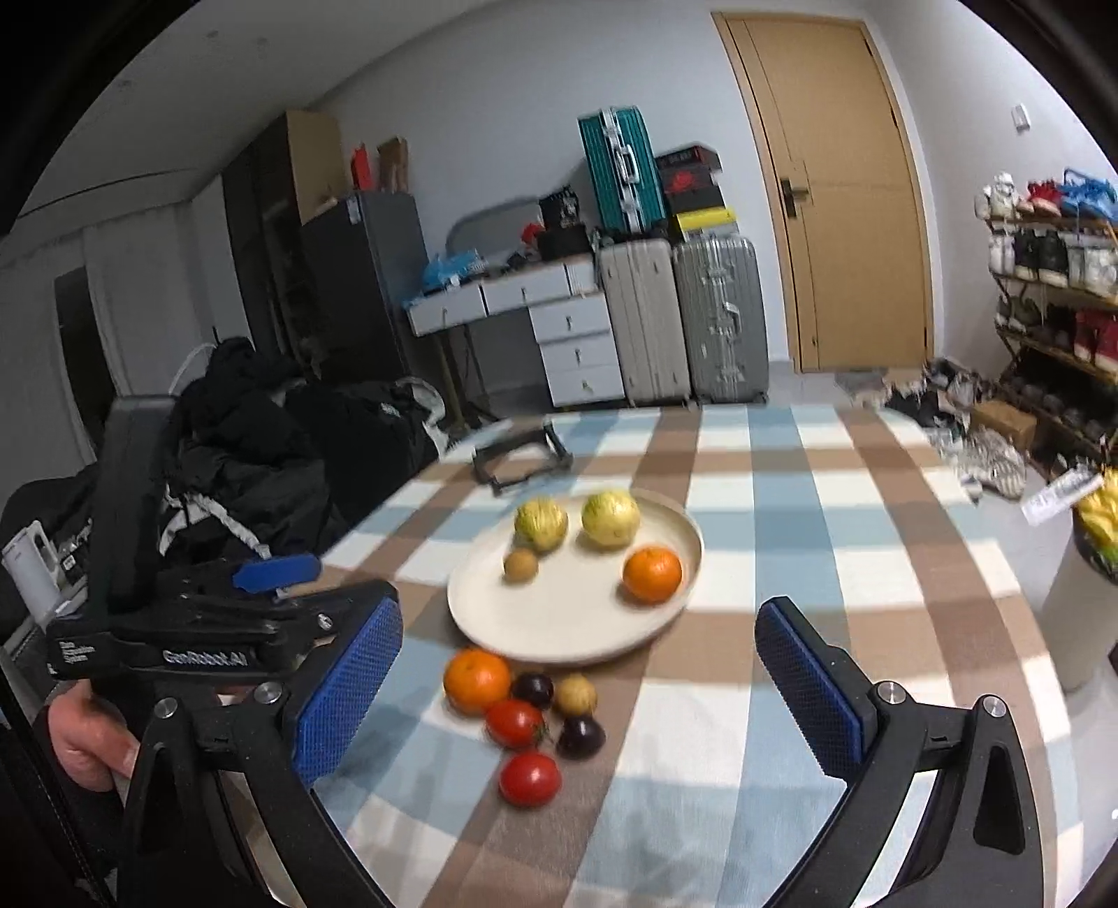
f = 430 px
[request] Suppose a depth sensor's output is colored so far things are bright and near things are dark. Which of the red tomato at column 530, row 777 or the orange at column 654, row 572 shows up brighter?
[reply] The orange
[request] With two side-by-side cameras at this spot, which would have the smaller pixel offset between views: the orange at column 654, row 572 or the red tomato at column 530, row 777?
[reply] The orange
